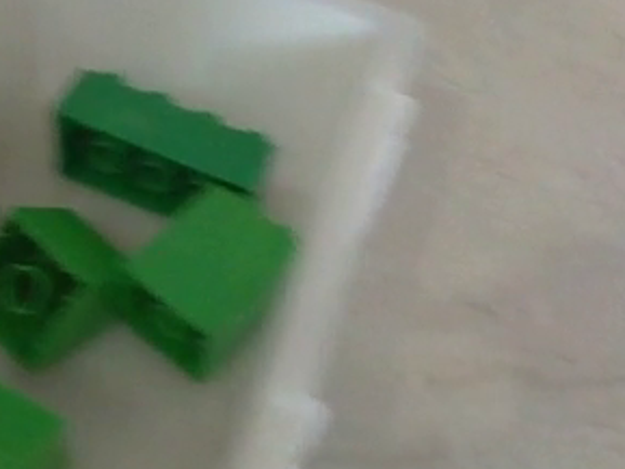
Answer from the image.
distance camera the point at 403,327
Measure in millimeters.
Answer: 269 mm
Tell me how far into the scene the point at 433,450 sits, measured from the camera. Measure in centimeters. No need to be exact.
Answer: 25 cm
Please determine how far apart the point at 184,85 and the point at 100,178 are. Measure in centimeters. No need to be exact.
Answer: 4 cm
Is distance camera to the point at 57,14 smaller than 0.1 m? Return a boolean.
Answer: false
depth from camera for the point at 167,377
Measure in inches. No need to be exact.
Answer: 10 in
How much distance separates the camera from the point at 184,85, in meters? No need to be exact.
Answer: 0.26 m
